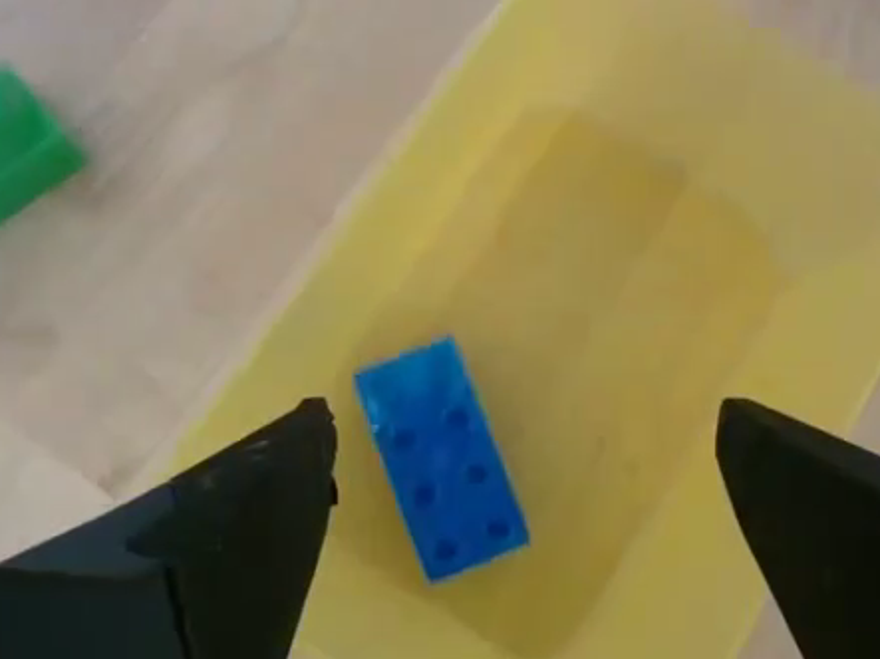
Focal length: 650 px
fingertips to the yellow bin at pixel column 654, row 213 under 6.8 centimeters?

No

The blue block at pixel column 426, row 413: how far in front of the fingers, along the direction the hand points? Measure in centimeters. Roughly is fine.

7 centimeters

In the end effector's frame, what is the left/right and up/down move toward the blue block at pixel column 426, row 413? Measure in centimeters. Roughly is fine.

2 centimeters left; 3 centimeters down

